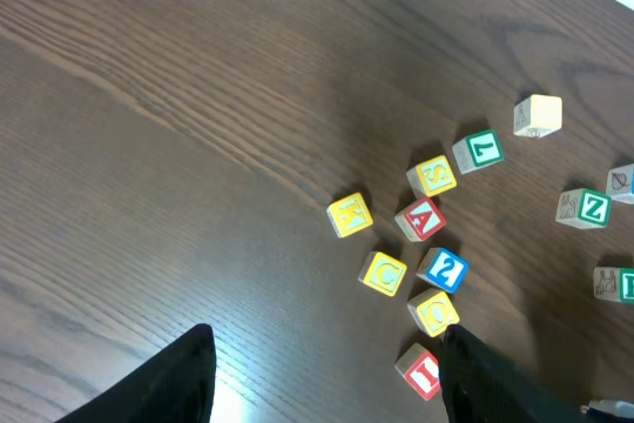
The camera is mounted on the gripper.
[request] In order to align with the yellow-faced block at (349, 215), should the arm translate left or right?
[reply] right
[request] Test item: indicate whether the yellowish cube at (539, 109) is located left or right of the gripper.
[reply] right
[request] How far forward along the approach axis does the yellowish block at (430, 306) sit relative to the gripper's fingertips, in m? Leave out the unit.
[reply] 0.187
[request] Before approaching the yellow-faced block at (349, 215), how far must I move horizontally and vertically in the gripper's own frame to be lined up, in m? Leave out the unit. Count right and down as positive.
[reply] 0.022, 0.075
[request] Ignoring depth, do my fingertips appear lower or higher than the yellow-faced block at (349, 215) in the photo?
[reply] Lower
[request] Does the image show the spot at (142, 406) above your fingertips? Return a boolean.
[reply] False
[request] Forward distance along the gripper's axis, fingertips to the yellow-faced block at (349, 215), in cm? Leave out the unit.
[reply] 22.3
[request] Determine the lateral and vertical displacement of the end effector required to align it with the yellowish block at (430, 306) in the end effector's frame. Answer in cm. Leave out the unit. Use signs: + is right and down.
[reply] 9.1, 14.4
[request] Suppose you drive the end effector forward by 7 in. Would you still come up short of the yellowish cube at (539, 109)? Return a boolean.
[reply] True
